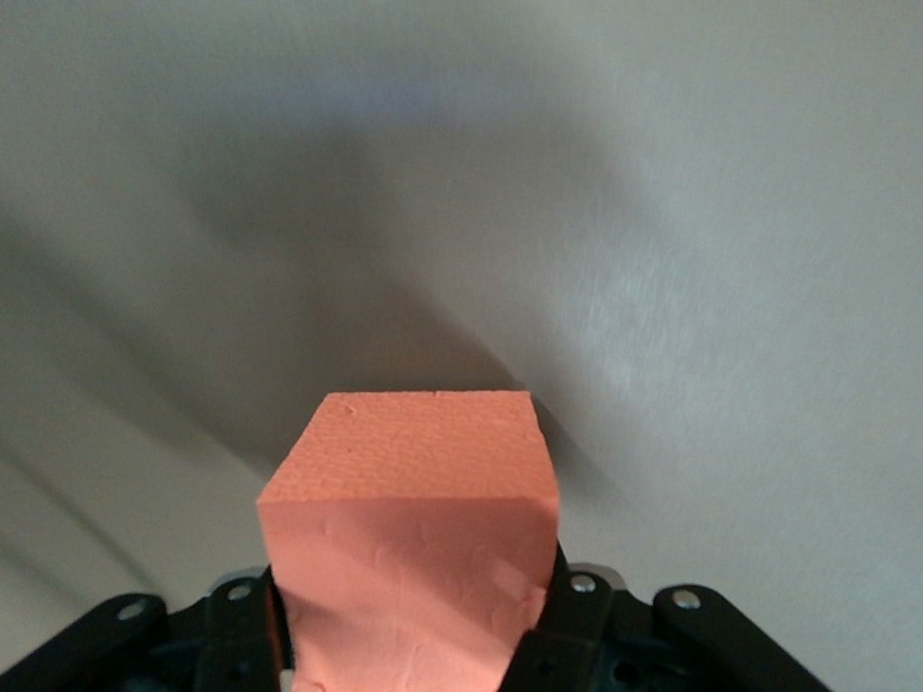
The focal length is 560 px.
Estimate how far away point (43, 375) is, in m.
0.18
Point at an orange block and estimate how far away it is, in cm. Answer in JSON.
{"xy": [408, 512], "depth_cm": 11.5}
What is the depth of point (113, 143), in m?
0.16
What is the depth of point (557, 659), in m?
0.09
